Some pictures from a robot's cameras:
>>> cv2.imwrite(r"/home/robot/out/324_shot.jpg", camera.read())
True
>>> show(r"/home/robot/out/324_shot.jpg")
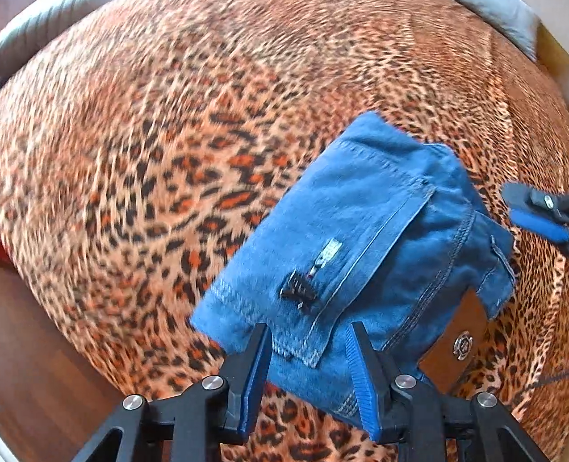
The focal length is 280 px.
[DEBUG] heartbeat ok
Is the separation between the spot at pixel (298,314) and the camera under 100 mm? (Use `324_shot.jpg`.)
No.
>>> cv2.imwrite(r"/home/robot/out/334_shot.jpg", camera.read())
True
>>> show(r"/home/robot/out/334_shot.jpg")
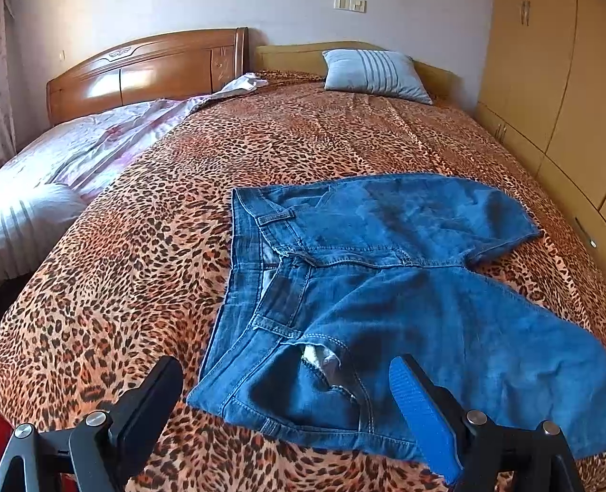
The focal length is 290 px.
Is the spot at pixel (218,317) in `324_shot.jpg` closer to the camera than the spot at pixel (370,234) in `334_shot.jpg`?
Yes.
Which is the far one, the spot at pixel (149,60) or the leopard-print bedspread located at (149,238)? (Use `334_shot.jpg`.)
The spot at pixel (149,60).
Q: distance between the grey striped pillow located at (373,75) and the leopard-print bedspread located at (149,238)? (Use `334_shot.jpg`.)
1185 mm.
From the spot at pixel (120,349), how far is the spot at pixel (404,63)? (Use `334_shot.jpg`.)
1507 mm.
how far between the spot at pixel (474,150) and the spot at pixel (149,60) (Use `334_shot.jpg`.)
1853 mm.
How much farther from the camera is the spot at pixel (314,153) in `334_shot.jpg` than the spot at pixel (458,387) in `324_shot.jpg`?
395 mm.
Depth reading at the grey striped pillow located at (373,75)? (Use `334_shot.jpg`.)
1122 mm.
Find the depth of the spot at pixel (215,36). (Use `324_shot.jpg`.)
346 mm.
